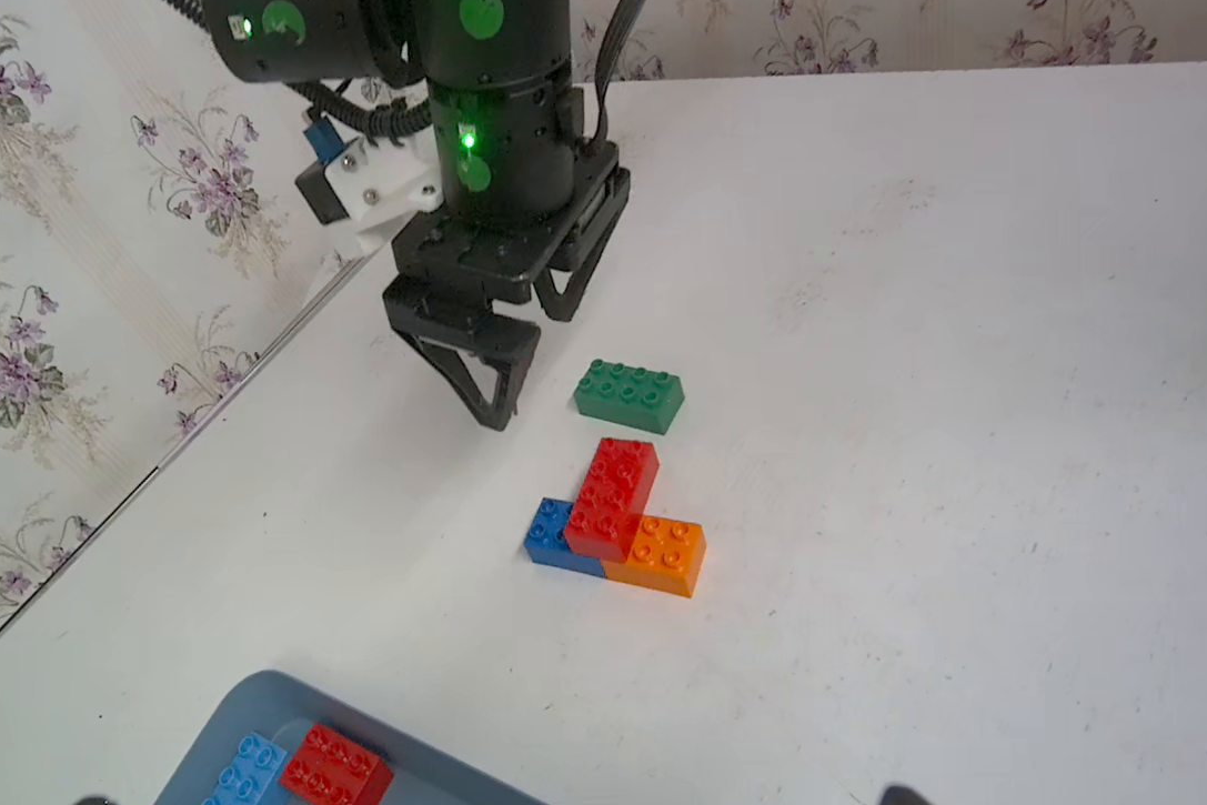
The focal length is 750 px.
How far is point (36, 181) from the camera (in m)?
0.59
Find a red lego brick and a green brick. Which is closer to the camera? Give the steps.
Red lego brick: at (626, 462), depth ~ 41.4 cm
Green brick: at (634, 398), depth ~ 47.5 cm
Comparison: 41.4 < 47.5
Closer: red lego brick
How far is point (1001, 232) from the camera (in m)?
0.48
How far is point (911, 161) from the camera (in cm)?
55.7
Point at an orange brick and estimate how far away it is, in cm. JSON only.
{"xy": [663, 564], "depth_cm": 38.9}
